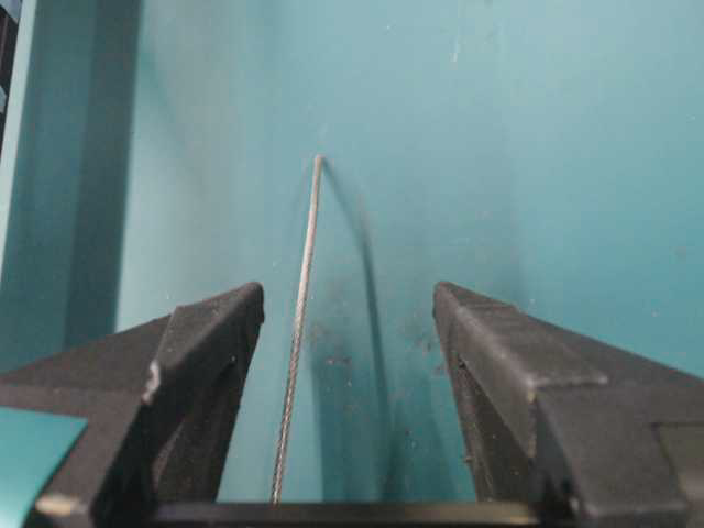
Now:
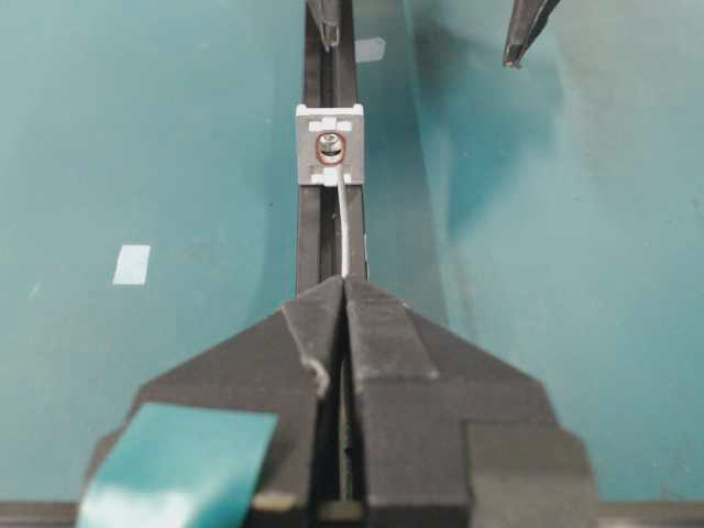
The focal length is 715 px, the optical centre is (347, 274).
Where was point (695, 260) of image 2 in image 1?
[438, 50]
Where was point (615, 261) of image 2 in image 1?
[343, 53]
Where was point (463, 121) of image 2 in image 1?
out of view
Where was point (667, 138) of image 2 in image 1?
out of view
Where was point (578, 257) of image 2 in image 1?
[300, 49]
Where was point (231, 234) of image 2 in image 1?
out of view
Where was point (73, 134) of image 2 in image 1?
out of view
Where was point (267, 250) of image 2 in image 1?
out of view
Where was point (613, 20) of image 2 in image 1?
out of view
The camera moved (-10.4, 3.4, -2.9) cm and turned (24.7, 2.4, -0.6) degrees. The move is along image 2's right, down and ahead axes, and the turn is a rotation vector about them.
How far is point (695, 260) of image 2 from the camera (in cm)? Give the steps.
Same point in image 1: (438, 50)
Lens distortion: small
Corrected for the turn = (438, 50) rotated by (-24.7, -2.4, 0.6) degrees = (405, 367)
Disparity in x = 405 - 695 = -290 px
Pixels from centre = 405 - 347 = 58 px
Depth = (focal length * move right - pixels from centre * move ahead) / disparity = (715 * (-10.4) - 58 * (-2.9)) / (-290) = (-7436 - (-168.2)) / (-290) = -7267.8 / (-290) = 25.1 cm
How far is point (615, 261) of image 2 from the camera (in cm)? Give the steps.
Same point in image 1: (343, 53)
Lens distortion: small
Corrected for the turn = (343, 53) rotated by (-24.7, -2.4, 0.6) degrees = (314, 368)
Disparity in x = 314 - 615 = -301 px
Pixels from centre = 314 - 347 = -33 px
Depth = (focal length * move right - pixels from centre * move ahead) / disparity = (715 * (-10.4) - (-33) * (-2.9)) / (-301) = (-7436 - 95.7) / (-301) = -7531.7 / (-301) = 25.0 cm
